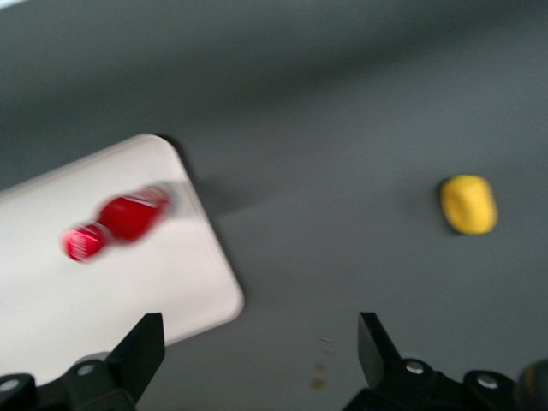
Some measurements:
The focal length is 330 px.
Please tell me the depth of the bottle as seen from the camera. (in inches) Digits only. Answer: 11.7
